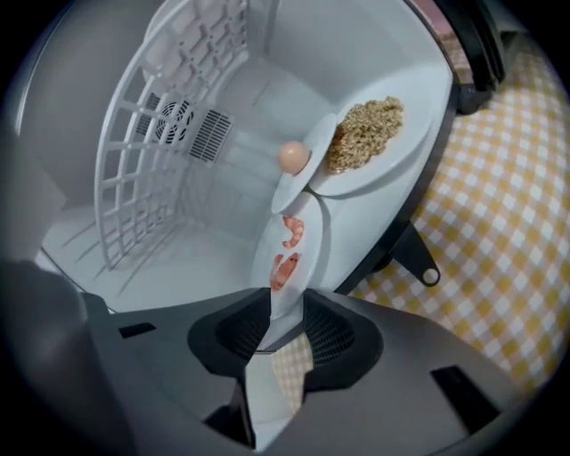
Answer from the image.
> What depth would a depth sensor at the camera report for the point at column 369, row 183? Tell me briefly.
9.0 cm or so.
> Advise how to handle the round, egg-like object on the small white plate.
Grip it gently; it may crack or roll.
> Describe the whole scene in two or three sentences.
A gripper with dark fingertips points into a white, box-like interior that has a white grid rack and a vent. White plates hold several items, including what look like shrimp and a grainy brown heap. A checked cloth covers the surface to the right.
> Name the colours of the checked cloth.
Yellow and white, with some grey
